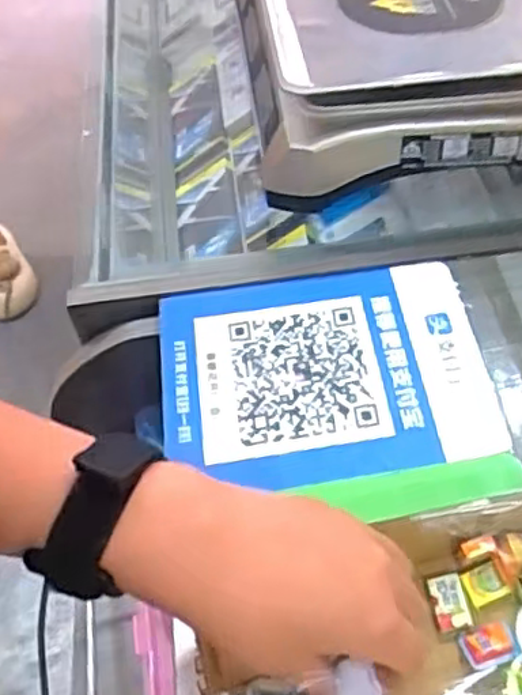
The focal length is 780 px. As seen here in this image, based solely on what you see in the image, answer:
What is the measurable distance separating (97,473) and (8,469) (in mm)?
32

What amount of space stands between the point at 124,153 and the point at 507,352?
70.7 cm

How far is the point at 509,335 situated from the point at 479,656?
20.4cm

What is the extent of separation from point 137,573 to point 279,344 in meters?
0.228

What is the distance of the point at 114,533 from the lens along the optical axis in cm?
30.0

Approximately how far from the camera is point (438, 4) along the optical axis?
1.871 ft

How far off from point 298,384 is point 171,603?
20.2 centimetres

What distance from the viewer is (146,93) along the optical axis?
1.117m

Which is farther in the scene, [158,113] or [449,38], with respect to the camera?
[158,113]

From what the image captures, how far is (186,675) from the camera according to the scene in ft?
1.321

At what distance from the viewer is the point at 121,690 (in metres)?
0.599

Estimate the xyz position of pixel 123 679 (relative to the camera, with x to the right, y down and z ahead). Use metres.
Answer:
(-0.097, 0.236, 0.604)

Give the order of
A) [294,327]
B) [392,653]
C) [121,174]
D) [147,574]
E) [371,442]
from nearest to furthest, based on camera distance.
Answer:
[147,574], [392,653], [371,442], [294,327], [121,174]

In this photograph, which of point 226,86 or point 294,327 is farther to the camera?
point 226,86

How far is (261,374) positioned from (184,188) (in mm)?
560

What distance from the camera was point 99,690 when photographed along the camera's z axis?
59.7 cm

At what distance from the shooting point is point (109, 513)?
30.3cm

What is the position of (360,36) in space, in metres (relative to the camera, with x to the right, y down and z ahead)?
(0.072, -0.227, 0.547)

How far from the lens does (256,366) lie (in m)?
0.501

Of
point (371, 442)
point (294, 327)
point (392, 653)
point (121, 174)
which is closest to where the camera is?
point (392, 653)

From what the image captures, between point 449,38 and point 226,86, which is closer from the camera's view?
point 449,38

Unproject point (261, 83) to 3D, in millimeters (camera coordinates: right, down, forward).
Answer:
(0, -207, 598)

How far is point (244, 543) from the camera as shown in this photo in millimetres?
311
